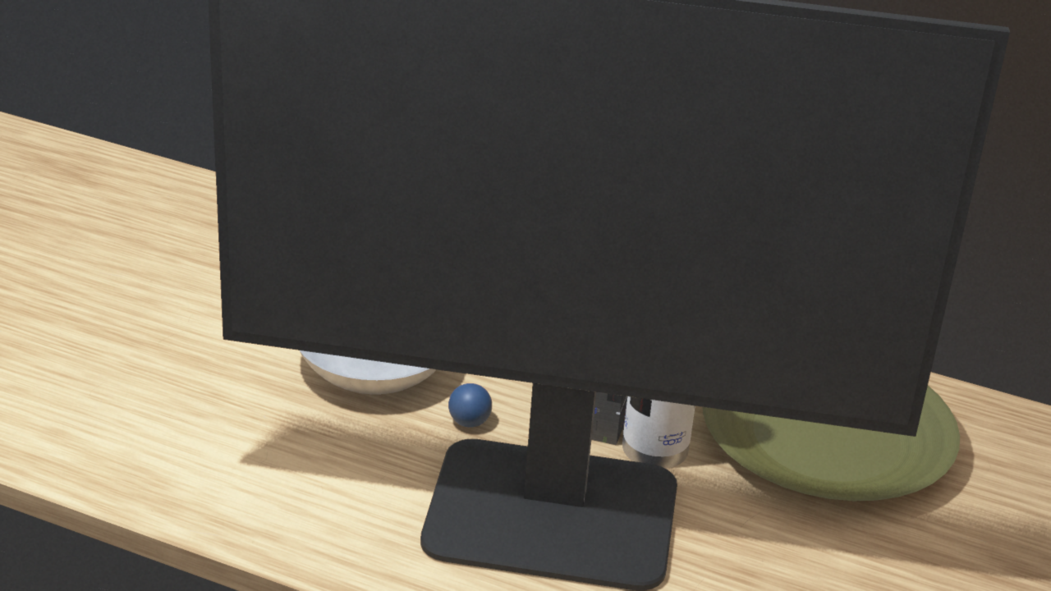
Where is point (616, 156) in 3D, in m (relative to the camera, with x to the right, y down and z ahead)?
(0.072, -0.110, 1.371)

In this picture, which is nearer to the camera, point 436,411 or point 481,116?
point 481,116

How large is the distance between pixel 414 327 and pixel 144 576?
1096mm

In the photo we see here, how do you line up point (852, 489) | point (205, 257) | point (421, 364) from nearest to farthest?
point (421, 364) < point (852, 489) < point (205, 257)

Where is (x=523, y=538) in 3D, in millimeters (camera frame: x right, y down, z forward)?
(-2, 216, 1541)

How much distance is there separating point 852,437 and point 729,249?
38.5cm

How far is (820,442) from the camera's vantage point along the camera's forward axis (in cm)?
169.4

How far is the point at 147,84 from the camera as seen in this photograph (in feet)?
12.07

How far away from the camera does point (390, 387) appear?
168.1 centimetres

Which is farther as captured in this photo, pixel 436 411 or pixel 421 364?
pixel 436 411

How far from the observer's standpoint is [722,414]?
1.70m

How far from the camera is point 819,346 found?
1.44m

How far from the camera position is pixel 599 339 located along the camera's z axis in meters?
1.47

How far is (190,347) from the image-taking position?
1.77 metres

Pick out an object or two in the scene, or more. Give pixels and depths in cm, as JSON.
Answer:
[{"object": "monitor", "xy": [598, 225], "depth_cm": 140.7}]

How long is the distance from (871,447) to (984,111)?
1.587ft

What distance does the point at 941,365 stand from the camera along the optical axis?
9.772 feet

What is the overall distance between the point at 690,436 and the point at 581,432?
0.16 meters
